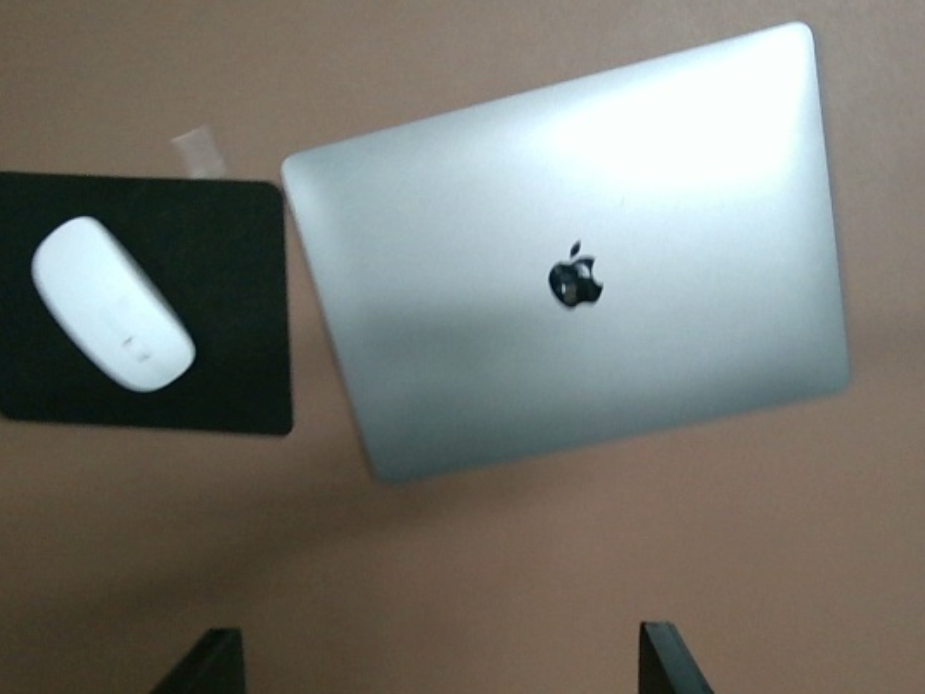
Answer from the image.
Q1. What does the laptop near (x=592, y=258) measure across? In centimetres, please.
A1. approximately 21.0 cm

